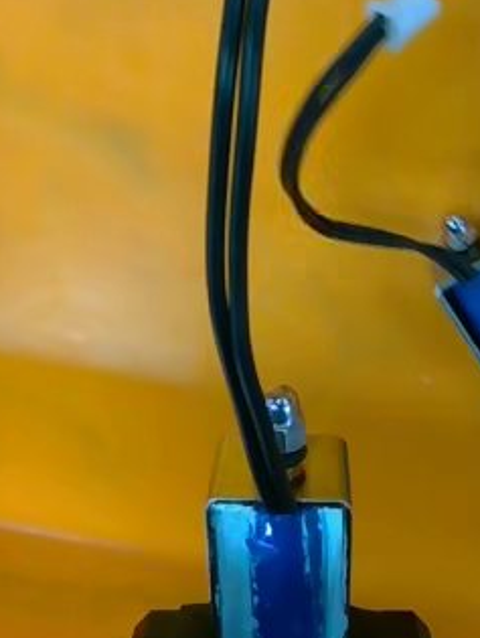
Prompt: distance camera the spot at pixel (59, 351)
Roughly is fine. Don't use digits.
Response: one hundred sixty-seven millimetres

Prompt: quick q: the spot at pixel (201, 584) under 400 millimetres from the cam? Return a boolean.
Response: true

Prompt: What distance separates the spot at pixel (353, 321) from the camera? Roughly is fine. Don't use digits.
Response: one hundred fifty-five millimetres

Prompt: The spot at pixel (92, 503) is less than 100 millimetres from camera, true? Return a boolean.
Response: false

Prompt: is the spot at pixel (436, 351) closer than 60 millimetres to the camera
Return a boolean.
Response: false

